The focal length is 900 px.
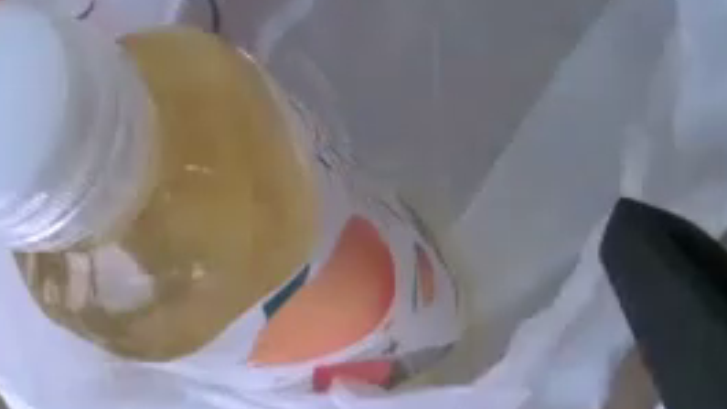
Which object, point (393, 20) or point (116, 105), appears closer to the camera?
point (116, 105)

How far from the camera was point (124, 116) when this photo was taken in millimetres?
146

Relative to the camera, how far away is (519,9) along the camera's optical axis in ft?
0.975

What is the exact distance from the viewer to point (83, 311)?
0.166 m

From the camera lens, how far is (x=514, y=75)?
291mm

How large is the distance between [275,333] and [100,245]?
0.051 m

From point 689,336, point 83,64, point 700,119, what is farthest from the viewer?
point 700,119

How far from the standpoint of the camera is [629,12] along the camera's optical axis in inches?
11.03

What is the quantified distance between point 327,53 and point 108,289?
0.568ft

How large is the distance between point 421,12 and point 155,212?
0.576ft

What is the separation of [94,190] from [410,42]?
0.181m

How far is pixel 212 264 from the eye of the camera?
0.542 feet

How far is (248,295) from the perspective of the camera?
0.572 ft

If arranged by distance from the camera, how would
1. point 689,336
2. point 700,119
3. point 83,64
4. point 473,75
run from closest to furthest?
1. point 689,336
2. point 83,64
3. point 700,119
4. point 473,75

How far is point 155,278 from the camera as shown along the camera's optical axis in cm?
16.1

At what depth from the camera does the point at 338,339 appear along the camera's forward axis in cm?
20.8

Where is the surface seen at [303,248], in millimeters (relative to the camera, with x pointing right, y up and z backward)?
(-13, -9, -182)

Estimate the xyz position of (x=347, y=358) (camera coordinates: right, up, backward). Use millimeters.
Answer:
(-4, -37, -217)

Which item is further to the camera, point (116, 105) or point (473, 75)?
point (473, 75)

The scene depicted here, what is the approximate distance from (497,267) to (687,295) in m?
0.162

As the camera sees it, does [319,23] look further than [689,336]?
Yes

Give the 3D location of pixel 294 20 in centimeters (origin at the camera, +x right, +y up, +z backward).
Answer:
(-2.6, 6.5, -32.6)

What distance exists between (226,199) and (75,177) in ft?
0.109
